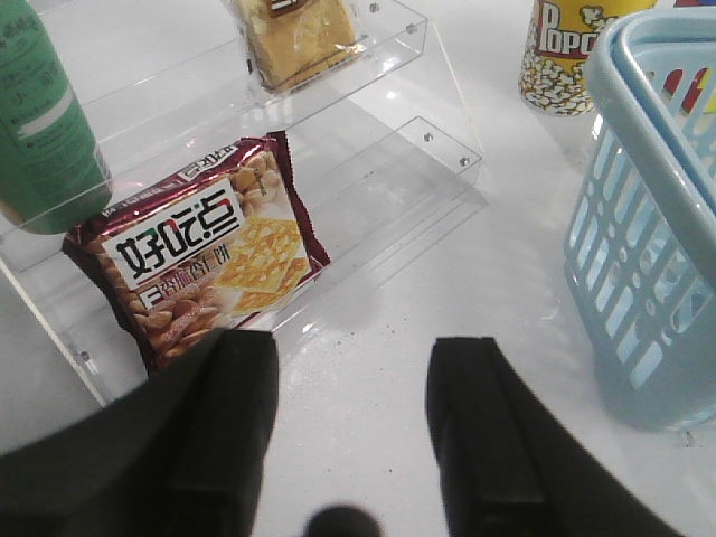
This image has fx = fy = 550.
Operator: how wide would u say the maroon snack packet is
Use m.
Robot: 0.134 m, roughly.
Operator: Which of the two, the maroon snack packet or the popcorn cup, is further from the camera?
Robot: The popcorn cup, by depth.
